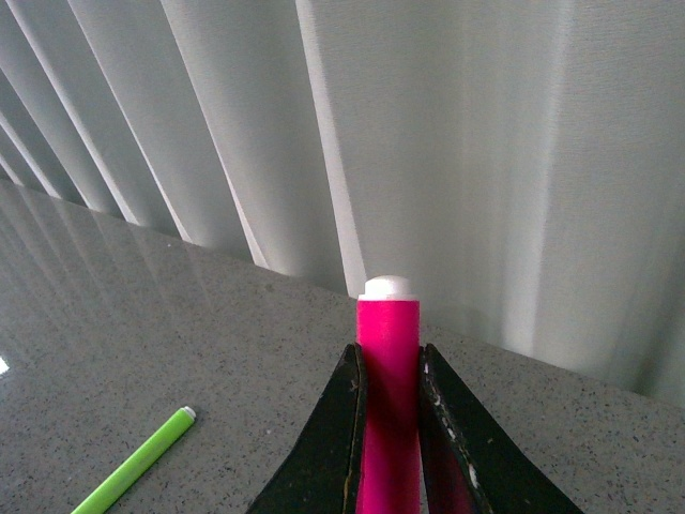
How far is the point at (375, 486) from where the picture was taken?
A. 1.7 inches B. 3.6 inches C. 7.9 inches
B
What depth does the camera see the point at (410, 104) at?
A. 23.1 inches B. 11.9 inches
B
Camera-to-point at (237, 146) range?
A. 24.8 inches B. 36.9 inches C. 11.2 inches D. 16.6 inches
D
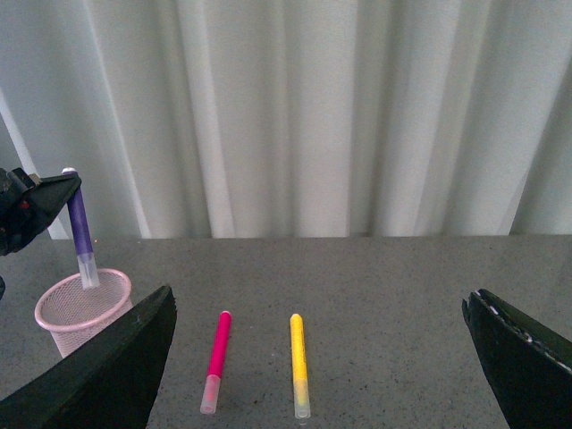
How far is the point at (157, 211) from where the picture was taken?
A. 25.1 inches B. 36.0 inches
A
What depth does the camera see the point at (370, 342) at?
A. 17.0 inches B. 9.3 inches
A
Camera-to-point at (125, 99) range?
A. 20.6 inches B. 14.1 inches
A
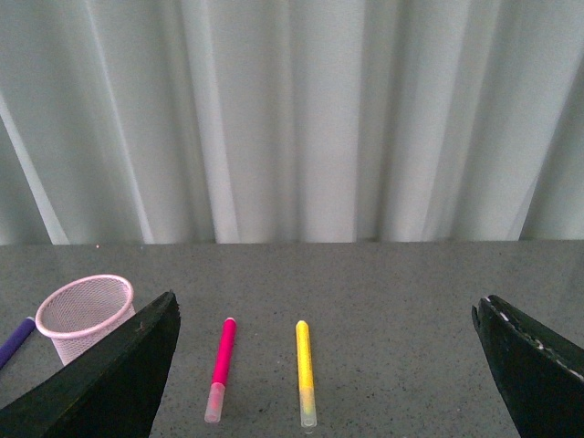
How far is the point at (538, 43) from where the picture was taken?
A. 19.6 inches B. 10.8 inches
A
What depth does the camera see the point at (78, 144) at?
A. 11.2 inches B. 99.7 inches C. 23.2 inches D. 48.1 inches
C
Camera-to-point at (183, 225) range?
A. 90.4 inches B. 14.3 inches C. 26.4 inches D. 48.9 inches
C
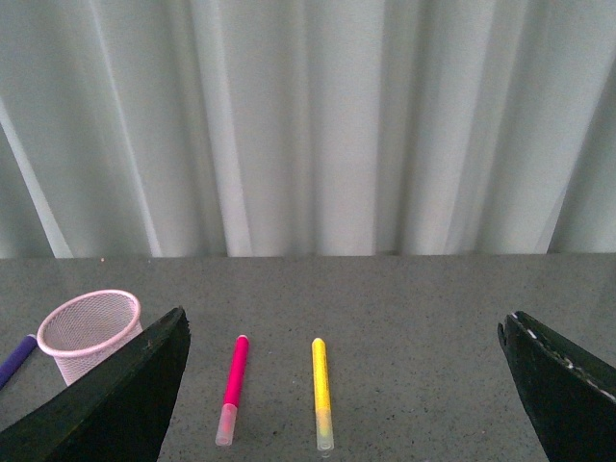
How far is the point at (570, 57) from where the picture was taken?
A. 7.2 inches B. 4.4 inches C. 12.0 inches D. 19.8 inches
D
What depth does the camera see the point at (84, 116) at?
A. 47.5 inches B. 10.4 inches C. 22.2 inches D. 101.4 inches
C
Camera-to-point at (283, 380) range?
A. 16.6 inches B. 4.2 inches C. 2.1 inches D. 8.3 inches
A
